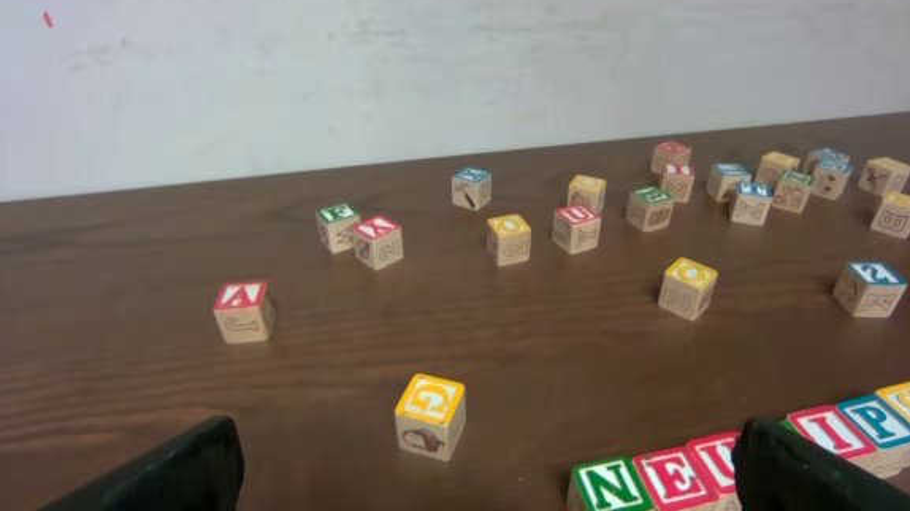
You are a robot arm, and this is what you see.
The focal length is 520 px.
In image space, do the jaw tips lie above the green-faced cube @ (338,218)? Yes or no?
No
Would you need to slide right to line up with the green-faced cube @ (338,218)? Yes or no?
No
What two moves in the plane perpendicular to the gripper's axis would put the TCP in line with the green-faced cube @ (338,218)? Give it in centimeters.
Left: 12.5 centimeters, down: 8.6 centimeters
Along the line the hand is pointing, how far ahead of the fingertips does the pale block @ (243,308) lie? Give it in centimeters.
22.1 centimeters
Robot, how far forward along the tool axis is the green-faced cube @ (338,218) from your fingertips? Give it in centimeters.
34.3 centimeters
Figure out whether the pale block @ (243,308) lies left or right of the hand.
Left
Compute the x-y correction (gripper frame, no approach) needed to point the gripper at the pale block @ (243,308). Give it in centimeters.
Left: 15.9 centimeters, down: 10.3 centimeters
